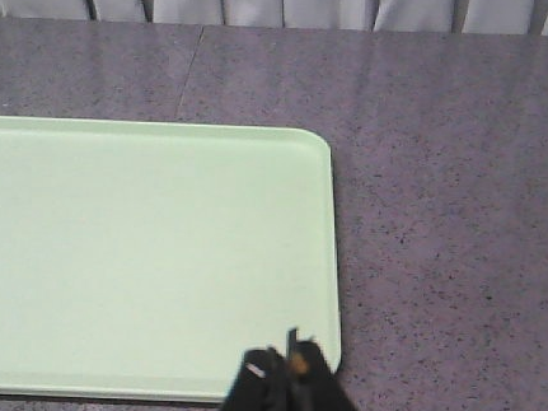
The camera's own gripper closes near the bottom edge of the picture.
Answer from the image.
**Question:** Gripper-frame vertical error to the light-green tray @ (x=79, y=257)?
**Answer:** Down: 9.5 cm

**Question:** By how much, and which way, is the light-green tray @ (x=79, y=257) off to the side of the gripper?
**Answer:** Left: 13.2 cm

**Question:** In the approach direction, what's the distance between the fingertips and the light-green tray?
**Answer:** 28.0 cm

